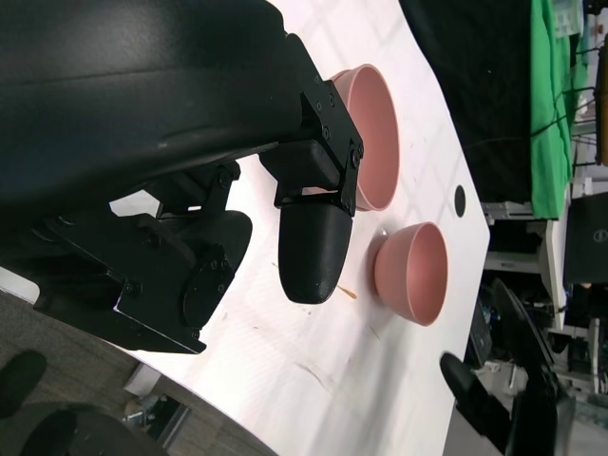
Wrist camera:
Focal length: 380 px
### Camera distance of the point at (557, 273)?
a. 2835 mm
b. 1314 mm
b.

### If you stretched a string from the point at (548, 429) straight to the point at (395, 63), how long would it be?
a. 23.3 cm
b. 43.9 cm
b.

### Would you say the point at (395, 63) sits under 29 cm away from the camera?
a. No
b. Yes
a.

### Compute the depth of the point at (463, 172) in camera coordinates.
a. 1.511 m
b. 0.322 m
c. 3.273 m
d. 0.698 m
d.

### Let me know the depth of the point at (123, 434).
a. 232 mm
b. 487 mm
b.

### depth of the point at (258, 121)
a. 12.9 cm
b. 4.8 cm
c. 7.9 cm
c.

